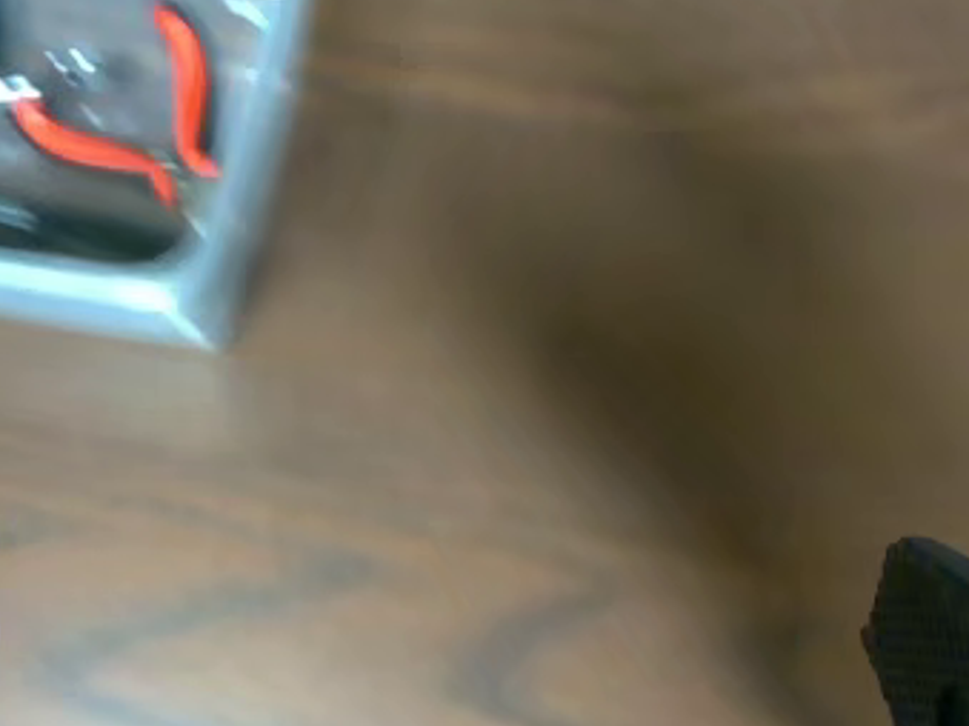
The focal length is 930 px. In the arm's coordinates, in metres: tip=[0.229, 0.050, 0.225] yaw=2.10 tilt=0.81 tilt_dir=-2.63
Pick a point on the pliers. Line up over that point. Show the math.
Pliers: pixel (75, 147)
Spot straight below the gripper: (406, 635)
Offset right in the image ≈ -0.129 m
Offset up in the image ≈ 0.174 m
Image right, in the arm's axes = (cos(yaw), sin(yaw)) = (cos(2.10), sin(2.10)) = (-0.505, 0.863)
Image up, in the arm's axes = (-sin(yaw), cos(yaw)) = (-0.863, -0.505)
Move = offset right × image right + offset up × image up = -0.129 × (-0.505, 0.863) + 0.174 × (-0.863, -0.505) = (-0.085, -0.199) m
Target = tip + move = (0.229, 0.050) + (-0.085, -0.199) = (0.144, -0.149) m
Distance to move = √((-0.085)² + (-0.199)²) = 0.216 m
Lined up already (within 0.02 m)? 0.216 ≥ 0.02, so no
